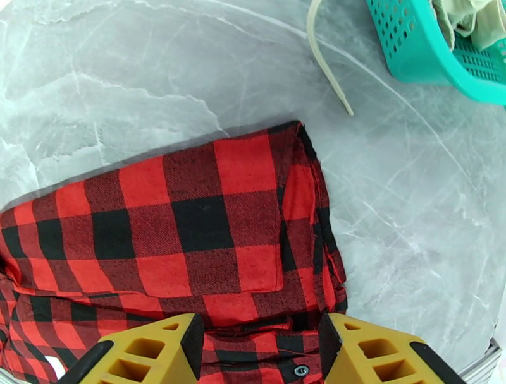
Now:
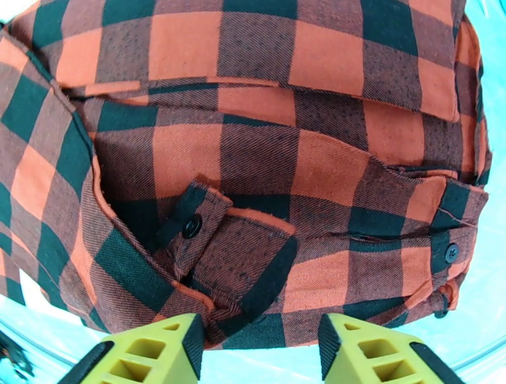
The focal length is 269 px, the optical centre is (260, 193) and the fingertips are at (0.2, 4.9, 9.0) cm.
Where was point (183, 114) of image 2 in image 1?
[108, 313]
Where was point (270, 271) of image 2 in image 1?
out of view
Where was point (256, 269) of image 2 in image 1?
out of view
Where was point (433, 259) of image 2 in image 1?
[283, 376]
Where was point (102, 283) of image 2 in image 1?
out of view
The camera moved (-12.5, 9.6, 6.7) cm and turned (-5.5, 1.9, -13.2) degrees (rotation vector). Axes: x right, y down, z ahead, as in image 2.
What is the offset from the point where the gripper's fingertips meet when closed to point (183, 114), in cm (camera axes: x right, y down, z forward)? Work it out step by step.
In image 1: (108, 313)
Lens distortion: too large to triangulate
Depth by eye ≈ 12.7 cm
Right of the camera ≈ -3.9 cm
Down from the camera ≈ -4.0 cm
Offset = (right, down, depth) − fingertips = (-3.9, -4.0, 12.7) − (0.2, 4.9, 9.0) = (-4.1, -8.9, 3.7) cm
Between the fingers? no
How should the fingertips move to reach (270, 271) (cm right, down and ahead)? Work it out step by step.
In image 1: out of view, so can't triangulate
Depth by eye ≈ 10.6 cm
Right of the camera = (x − centre x) × depth ÷ focal length = (270 − 260) × 10.6 ÷ 269 = 0.4 cm
Down from the camera = (y − centre y) × depth ÷ focal length = (271 − 193) × 10.6 ÷ 269 = 3.1 cm
Offset = (right, down, depth) − fingertips = (0.4, 3.1, 10.6) − (0.2, 4.9, 9.0) = (0.2, -1.8, 1.6) cm
Between the fingers? no
